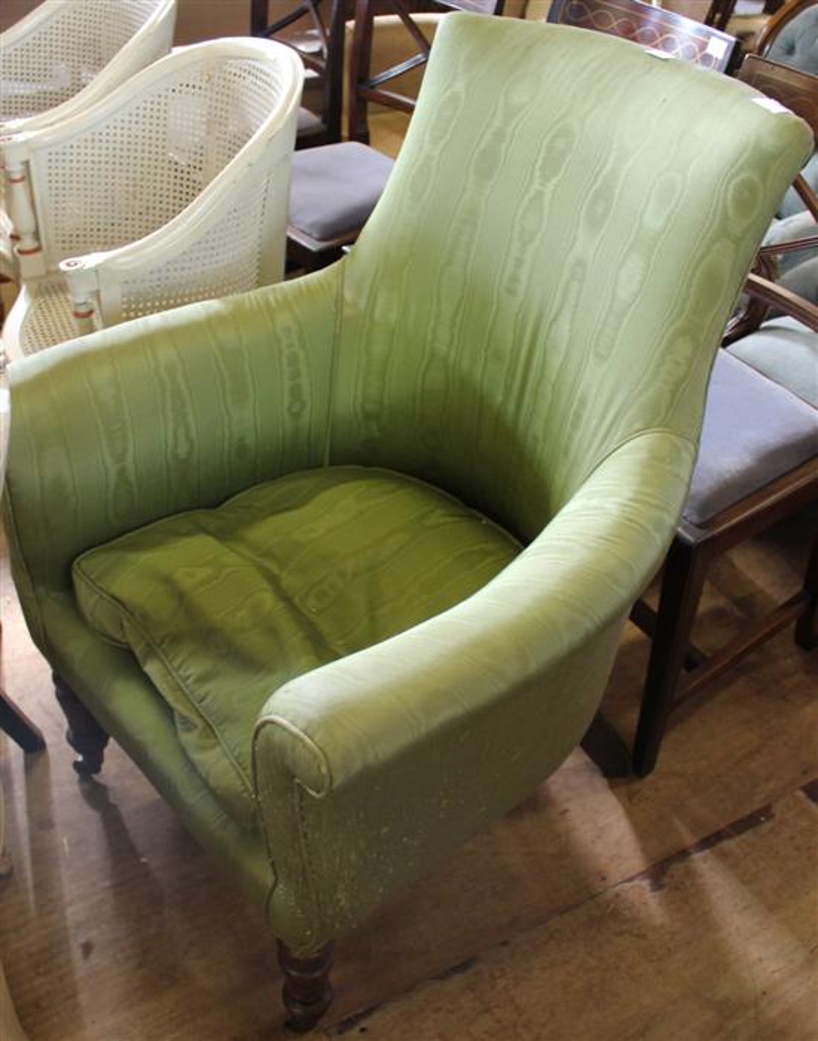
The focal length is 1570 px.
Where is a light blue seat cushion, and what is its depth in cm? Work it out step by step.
Location: (336, 188)
Endpoints: (293, 226), (379, 152)
Apparent size = sqrt((379 - 293)^2 + (226 - 152)^2) = 113 px
Real size ≈ 18.8 cm
Depth = focal length * real size / apparent size = 1570 * 18.8 / 113 = 261.2 cm
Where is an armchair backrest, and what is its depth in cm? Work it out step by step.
Location: (549, 260)
Endpoints: (415, 475), (674, 64)
Apparent size = sqrt((674 - 415)^2 + (475 - 64)^2) = 486 px
Real size ≈ 57.5 cm
Depth = focal length * real size / apparent size = 1570 * 57.5 / 486 = 185.8 cm
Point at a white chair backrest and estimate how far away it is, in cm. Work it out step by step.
Location: (156, 144)
Endpoints: (37, 219), (296, 58)
Apparent size = sqrt((296 - 37)^2 + (219 - 58)^2) = 305 px
Real size ≈ 46.3 cm
Depth = focal length * real size / apparent size = 1570 * 46.3 / 305 = 238.3 cm
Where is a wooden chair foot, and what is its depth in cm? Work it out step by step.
Location: (81, 730)
Endpoints: (55, 674), (97, 772)
Apparent size = sqrt((97 - 55)^2 + (772 - 674)^2) = 107 px
Real size ≈ 14.1 cm
Depth = focal length * real size / apparent size = 1570 * 14.1 / 107 = 206.9 cm
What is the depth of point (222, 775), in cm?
168.2
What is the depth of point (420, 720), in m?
1.50
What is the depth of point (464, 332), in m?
1.95
